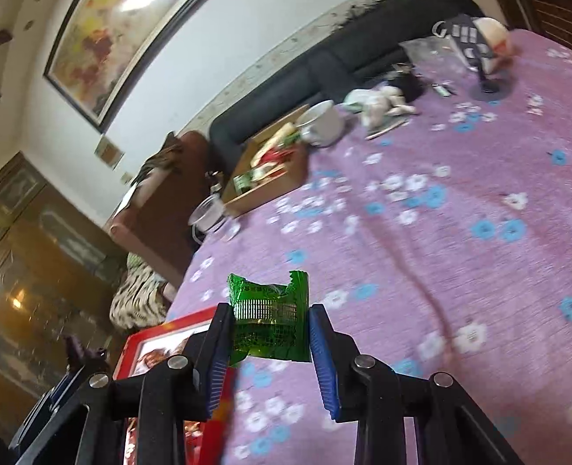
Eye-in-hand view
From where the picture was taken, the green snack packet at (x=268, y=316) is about 113 millimeters away.
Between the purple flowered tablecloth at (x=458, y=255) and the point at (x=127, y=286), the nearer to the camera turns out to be the purple flowered tablecloth at (x=458, y=255).
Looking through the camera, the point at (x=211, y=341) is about 87 millimeters away.
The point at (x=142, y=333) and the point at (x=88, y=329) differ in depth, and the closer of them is the point at (x=142, y=333).
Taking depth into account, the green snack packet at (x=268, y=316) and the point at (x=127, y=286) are 2731 millimeters apart.
